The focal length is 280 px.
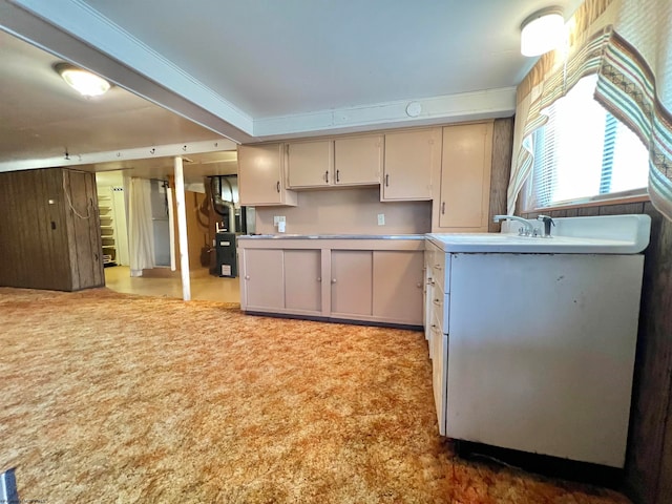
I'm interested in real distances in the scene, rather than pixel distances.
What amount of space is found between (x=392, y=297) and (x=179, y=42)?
2.51m

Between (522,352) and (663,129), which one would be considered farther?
(522,352)

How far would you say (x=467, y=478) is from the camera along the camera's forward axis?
3.60 ft

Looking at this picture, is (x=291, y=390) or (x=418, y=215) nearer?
(x=291, y=390)

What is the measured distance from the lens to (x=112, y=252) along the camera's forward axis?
25.0 ft

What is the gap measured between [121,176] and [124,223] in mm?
1750

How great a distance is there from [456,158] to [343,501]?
2.72 m

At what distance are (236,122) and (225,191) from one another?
3.87 m

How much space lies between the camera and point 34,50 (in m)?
1.84

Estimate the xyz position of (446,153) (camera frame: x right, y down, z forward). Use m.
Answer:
(1.07, -0.95, 2.74)

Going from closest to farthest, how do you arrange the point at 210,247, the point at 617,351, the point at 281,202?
the point at 617,351 < the point at 281,202 < the point at 210,247

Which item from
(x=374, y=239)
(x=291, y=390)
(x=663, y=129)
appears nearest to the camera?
(x=663, y=129)

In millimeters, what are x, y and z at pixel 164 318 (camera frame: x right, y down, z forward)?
(-1899, 737, 3129)

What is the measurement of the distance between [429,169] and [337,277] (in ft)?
4.64

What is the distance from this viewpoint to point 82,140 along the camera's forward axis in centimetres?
368

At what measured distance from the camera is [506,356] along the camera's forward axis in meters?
1.10

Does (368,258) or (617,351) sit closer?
(617,351)

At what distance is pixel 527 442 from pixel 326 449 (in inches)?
32.0

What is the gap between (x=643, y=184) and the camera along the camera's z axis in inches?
41.6

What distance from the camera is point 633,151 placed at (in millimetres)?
1129

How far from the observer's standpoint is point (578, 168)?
4.99 ft

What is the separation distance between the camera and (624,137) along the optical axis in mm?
1200

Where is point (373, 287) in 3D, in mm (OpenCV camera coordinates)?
(366, 345, 2775)
